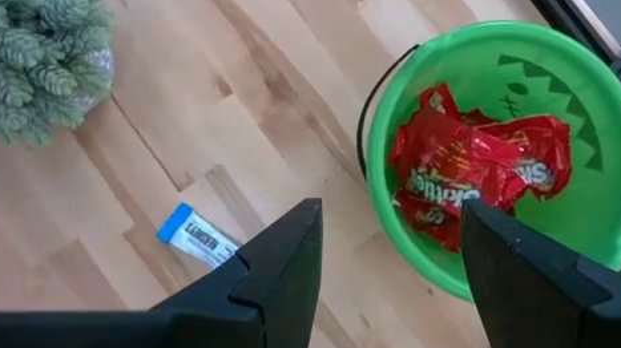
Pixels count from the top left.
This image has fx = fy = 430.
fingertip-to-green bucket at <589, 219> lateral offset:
Right 14 cm.
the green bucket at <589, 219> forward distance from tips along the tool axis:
15 cm.
